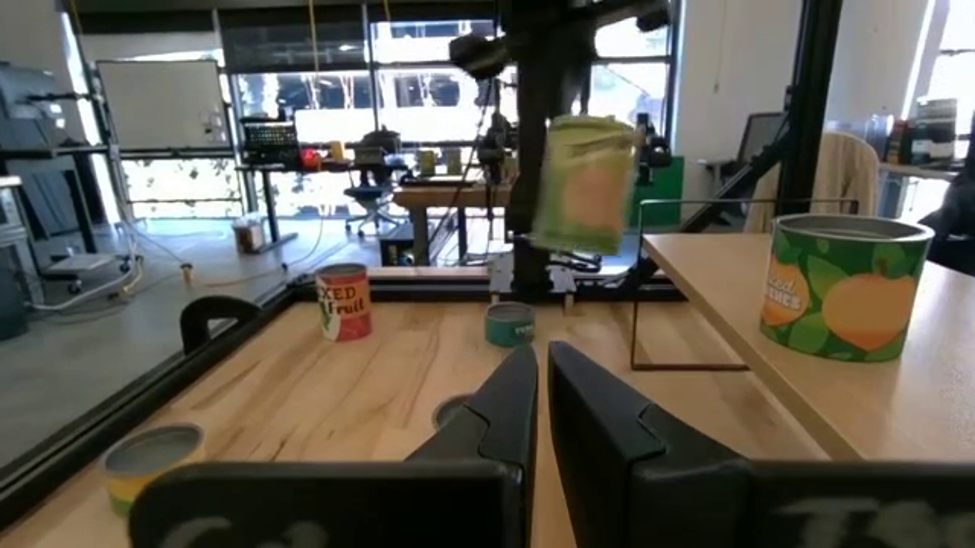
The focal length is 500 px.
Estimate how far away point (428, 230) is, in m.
2.37
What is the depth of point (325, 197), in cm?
458.6
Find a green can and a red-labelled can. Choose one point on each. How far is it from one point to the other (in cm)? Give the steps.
Green can: at (849, 285), depth ≈ 21.9 cm
Red-labelled can: at (343, 302), depth ≈ 61.1 cm
Difference across the image ≈ 34.5 cm
Depth difference = 61.1 - 21.9 = 39.2 cm
Distance = √(difference across the image² + depth difference²) = √(34.5² + 39.2²) = 52.2 cm
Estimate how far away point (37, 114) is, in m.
3.40
